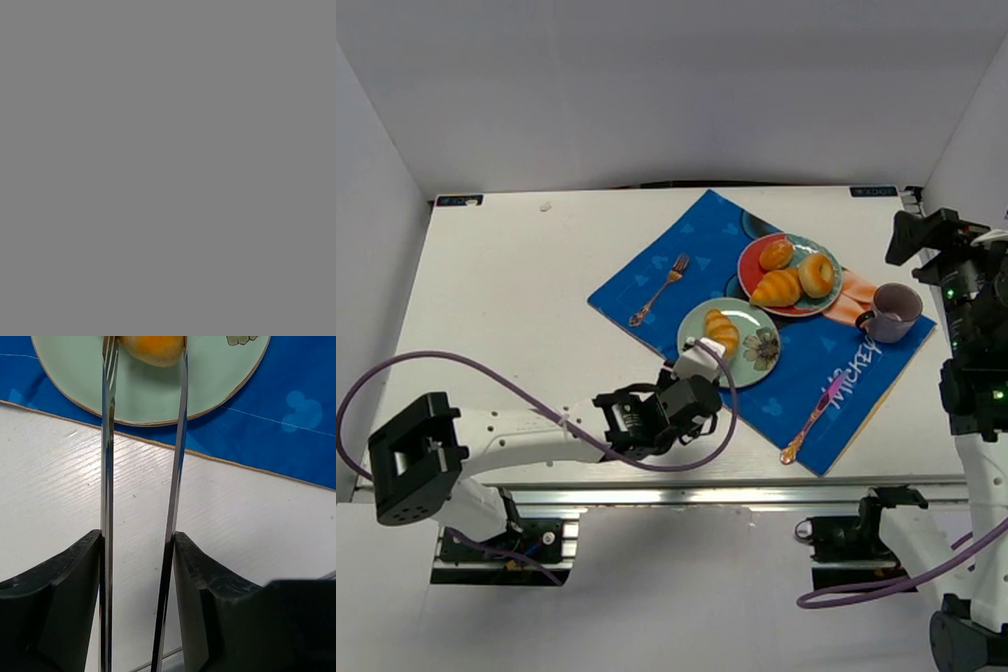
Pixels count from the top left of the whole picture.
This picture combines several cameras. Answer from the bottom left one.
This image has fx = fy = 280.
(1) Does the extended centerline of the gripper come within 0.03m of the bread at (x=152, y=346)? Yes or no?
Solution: No
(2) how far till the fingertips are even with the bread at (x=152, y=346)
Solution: 12.8cm
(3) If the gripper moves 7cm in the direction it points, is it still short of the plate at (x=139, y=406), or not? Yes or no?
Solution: Yes
